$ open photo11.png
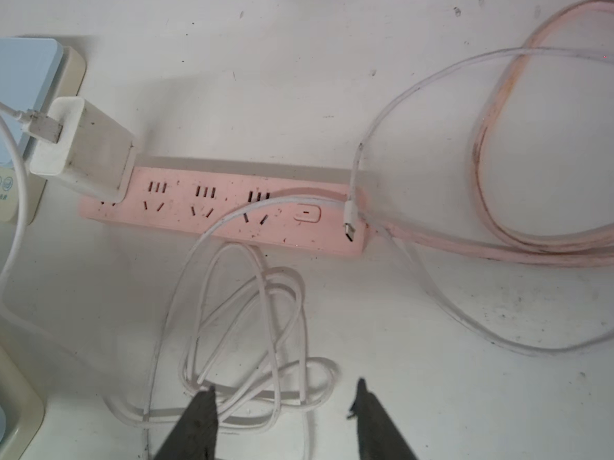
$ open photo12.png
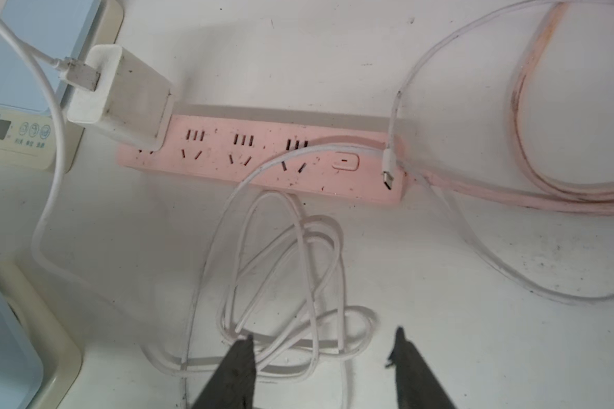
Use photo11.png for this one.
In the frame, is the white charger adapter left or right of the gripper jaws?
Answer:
left
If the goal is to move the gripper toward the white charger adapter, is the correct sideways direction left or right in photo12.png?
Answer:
left
